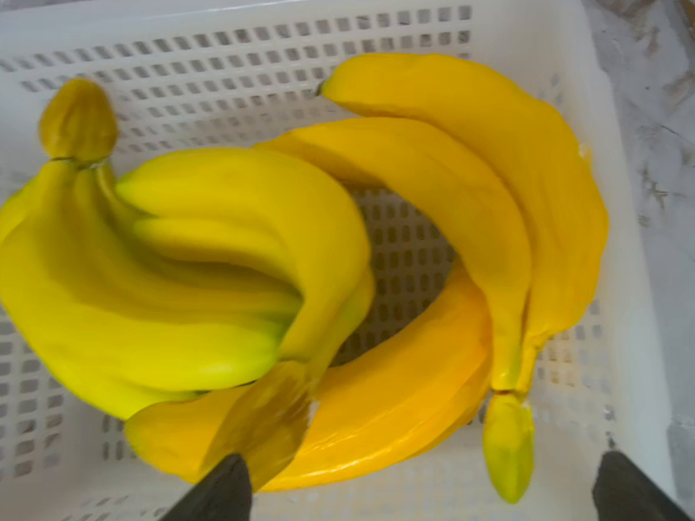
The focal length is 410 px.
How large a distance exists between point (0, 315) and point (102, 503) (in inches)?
4.33

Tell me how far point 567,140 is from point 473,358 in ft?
0.307

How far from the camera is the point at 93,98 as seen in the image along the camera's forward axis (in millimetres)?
245

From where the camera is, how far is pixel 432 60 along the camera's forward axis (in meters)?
0.186

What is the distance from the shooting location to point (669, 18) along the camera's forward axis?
10.09 inches

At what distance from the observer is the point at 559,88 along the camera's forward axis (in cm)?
17.7

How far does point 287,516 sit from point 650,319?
0.613ft

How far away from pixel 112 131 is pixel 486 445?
0.822 feet

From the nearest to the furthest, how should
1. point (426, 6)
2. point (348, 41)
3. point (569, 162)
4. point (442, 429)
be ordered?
1. point (569, 162)
2. point (442, 429)
3. point (426, 6)
4. point (348, 41)

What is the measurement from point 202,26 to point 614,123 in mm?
208

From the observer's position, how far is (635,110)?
25.2cm

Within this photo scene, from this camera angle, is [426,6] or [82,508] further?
[82,508]

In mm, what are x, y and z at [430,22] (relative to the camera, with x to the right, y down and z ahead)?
(45, -119, 211)

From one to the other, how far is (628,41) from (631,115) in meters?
0.054

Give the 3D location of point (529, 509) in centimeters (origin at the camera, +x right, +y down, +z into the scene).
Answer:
(8.3, 10.4, 17.7)

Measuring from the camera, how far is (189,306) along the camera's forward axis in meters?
0.199

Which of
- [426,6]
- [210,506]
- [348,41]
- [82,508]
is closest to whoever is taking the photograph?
[210,506]

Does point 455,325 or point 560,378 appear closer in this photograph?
point 455,325

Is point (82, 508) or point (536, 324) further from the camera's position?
point (82, 508)

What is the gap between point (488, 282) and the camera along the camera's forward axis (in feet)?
0.537

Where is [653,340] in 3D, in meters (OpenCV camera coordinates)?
(0.123, 0.030, 0.147)

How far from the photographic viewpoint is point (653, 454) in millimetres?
142

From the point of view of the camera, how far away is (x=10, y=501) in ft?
0.825
